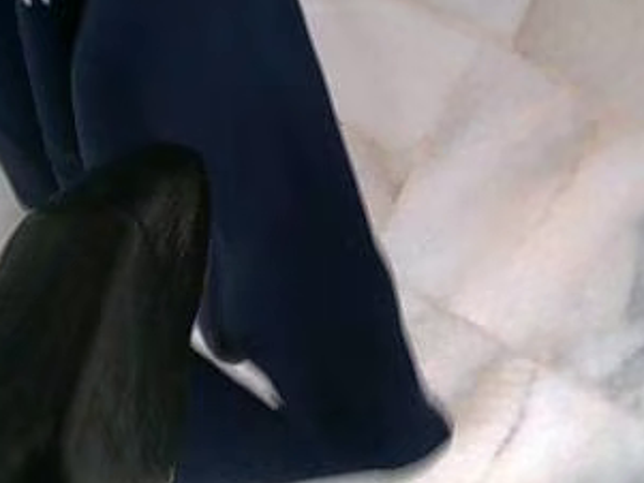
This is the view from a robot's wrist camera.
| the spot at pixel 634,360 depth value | 877 mm |
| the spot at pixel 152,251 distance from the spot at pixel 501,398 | 817 mm |
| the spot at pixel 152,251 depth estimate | 76 mm |
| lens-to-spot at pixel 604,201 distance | 880 mm |
